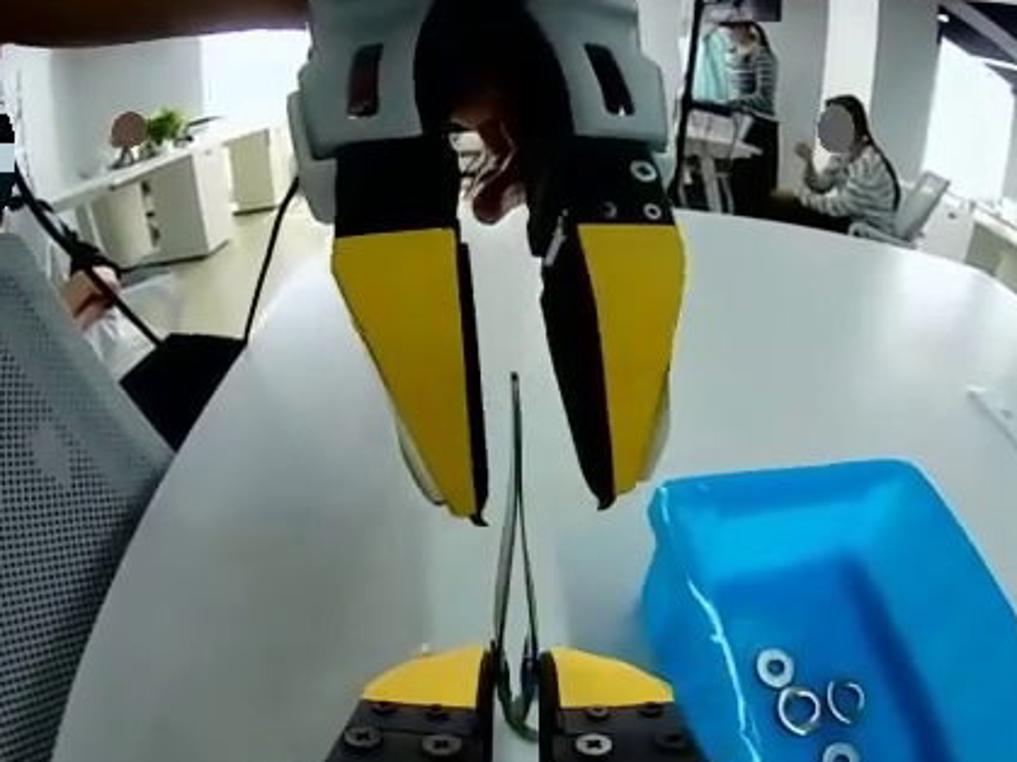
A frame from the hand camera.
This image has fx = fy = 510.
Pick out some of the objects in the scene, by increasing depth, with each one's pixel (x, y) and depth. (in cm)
1. metal washer: [775, 668], 15.1 cm
2. gray mesh chair: [921, 200], 157.9 cm
3. white desk: [190, 183], 237.4 cm
4. green potted plant: [166, 127], 239.0 cm

